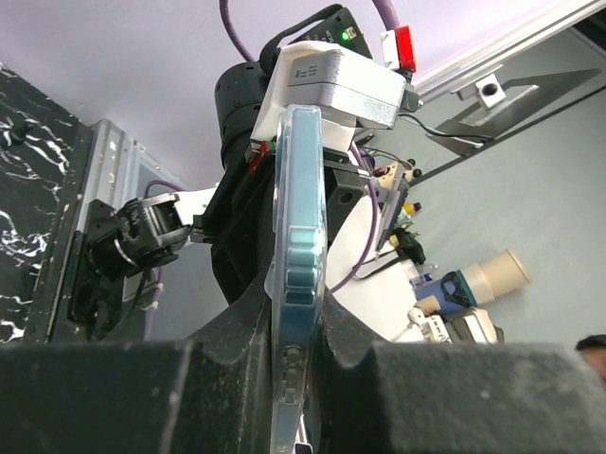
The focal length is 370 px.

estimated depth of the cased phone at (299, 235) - 3.2 inches.
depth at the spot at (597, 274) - 82.4 inches.
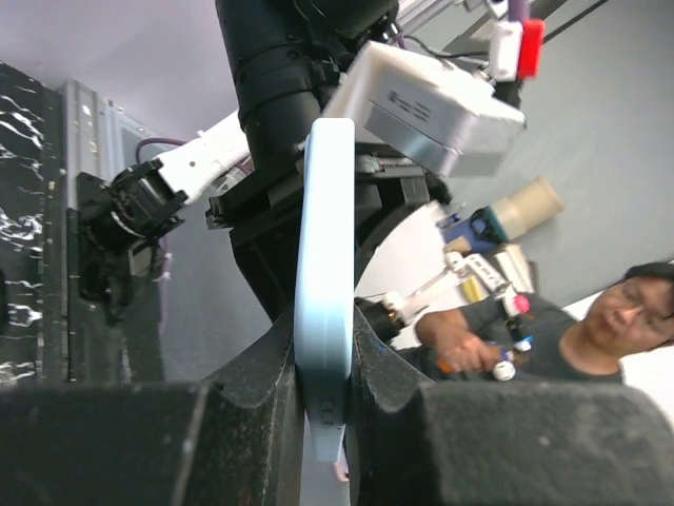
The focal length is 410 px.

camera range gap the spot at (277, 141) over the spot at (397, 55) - 2.5 inches.
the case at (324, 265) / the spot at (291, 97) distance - 5.3 inches.
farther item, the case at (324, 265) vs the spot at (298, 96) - The spot at (298, 96).
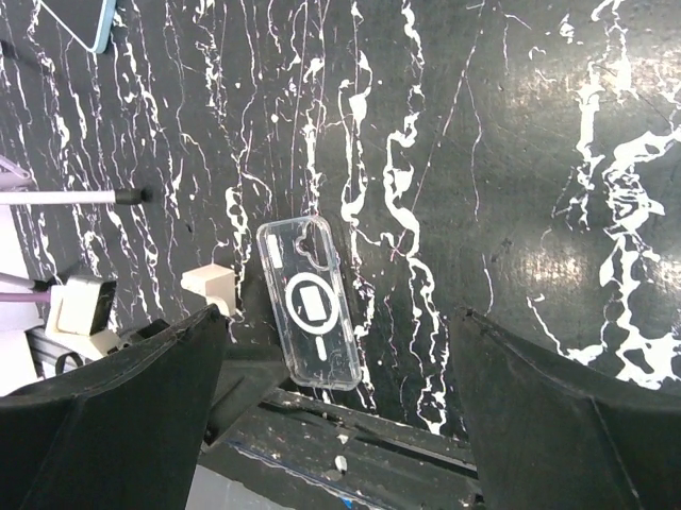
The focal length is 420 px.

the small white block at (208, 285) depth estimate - 15.3 inches.
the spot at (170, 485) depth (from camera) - 4.0 inches.
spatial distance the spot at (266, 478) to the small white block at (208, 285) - 9.4 inches.
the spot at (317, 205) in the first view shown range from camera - 3.4 inches.
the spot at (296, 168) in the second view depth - 6.9 inches.
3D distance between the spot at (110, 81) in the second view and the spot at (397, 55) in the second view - 27.7 inches.
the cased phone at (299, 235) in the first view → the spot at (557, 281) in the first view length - 102.5 inches.
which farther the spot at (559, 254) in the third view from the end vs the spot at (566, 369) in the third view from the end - The spot at (559, 254) in the third view from the end.
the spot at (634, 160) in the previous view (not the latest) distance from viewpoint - 88.9 inches.
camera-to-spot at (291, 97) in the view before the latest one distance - 7.7 inches.
